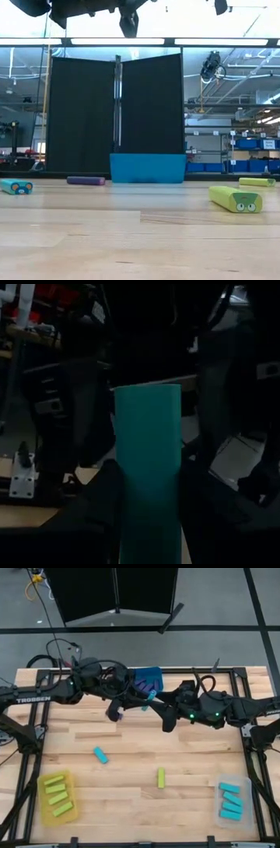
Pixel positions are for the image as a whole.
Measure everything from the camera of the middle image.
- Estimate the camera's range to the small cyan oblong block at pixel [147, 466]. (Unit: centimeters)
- approx. 9.5 cm
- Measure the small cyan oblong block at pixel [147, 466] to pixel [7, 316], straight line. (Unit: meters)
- approx. 2.569 m
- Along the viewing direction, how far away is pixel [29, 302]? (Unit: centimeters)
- approx. 214.2 cm
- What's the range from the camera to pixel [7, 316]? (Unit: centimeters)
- approx. 220.1 cm
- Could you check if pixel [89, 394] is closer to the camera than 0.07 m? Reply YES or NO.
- NO
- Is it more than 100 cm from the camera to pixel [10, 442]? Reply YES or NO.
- YES
